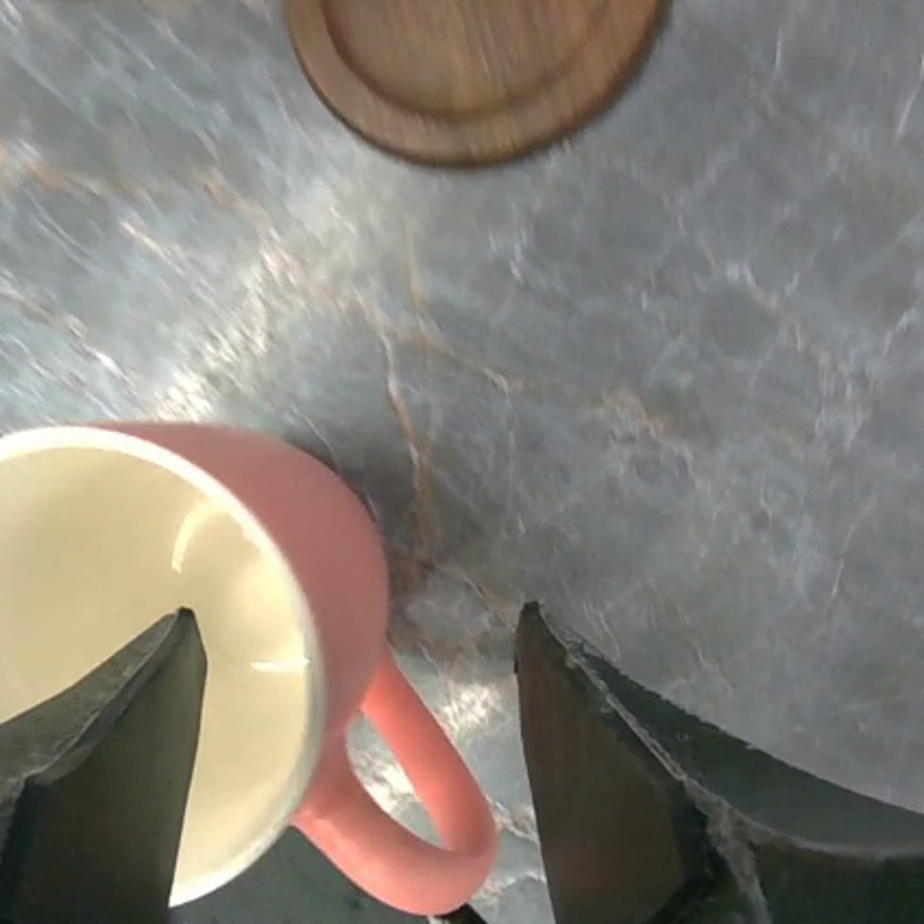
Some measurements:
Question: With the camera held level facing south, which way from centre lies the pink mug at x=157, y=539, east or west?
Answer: east

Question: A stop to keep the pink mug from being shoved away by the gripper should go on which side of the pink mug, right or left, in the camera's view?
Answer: left

